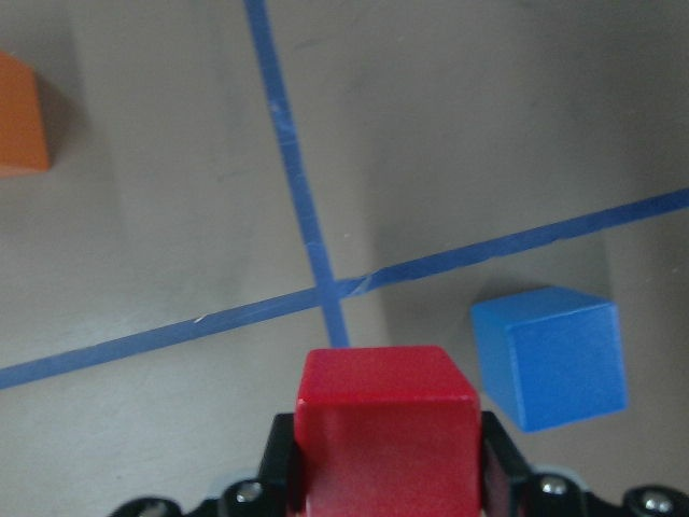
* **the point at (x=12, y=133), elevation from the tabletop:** 1.1 in
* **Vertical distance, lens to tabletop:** 9.9 in
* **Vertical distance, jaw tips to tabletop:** 3.9 in
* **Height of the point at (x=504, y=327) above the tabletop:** 1.8 in
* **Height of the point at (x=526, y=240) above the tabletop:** 0.0 in
